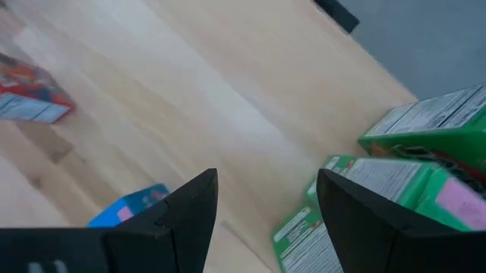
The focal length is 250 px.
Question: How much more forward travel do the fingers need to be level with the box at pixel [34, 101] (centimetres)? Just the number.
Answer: 19.7

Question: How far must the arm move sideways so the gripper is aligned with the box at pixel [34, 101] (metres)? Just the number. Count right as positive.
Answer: -0.269

